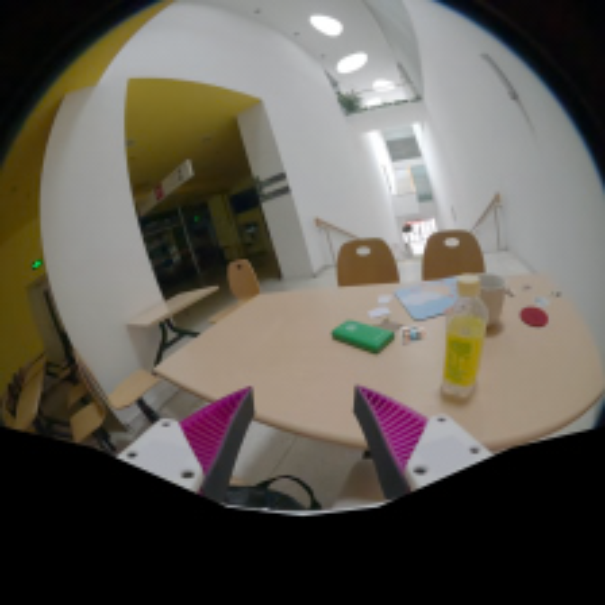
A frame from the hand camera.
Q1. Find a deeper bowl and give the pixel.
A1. I can't tell, because I don't see any deeper bowl.

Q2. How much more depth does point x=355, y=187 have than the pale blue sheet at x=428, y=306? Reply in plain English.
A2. Point x=355, y=187 is farther by 4.68 m.

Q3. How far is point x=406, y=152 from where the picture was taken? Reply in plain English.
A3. Estimated at 6.00 m.

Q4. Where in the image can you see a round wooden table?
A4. x=298, y=365

